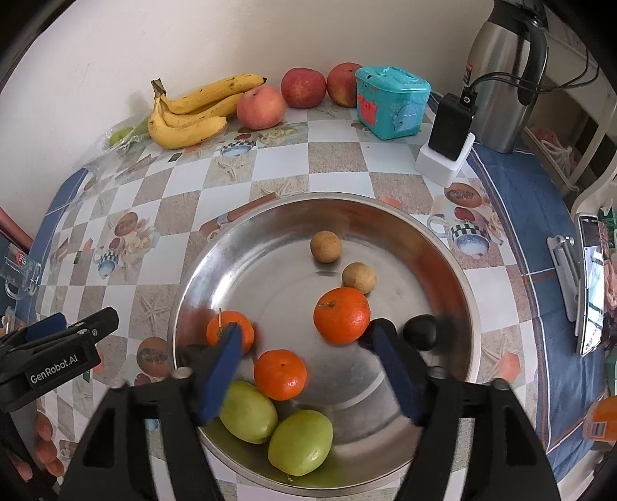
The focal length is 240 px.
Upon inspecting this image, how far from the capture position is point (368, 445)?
13.3 cm

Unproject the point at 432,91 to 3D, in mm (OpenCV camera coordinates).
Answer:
(255, -353, 335)

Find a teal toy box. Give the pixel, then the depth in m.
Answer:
(391, 102), 0.214 m

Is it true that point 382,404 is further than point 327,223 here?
No

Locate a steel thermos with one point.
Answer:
[499, 108]

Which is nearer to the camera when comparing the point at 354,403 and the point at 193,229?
the point at 354,403

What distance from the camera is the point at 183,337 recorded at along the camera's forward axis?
0.531 ft

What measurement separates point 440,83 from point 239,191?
0.453m

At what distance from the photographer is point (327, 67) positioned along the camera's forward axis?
31.8 cm

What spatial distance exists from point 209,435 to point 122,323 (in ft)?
0.547

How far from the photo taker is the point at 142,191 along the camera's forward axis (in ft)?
0.932

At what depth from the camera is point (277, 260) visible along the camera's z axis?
0.207m

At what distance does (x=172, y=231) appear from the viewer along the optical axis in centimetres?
24.2

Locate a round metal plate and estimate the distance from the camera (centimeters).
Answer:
(455, 277), 15.3 centimeters

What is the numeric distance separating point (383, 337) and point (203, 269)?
15.0 cm

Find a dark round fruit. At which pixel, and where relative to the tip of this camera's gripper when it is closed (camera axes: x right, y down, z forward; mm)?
[420,331], offset (80, 11, 23)

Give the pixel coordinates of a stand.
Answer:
(566, 277)

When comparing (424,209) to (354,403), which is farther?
(424,209)

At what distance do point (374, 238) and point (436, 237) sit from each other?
0.054 meters

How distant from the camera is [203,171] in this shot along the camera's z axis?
0.277 meters

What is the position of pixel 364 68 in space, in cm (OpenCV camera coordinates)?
(7.3, -24.8, 21.6)

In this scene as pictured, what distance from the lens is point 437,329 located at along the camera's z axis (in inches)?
5.85
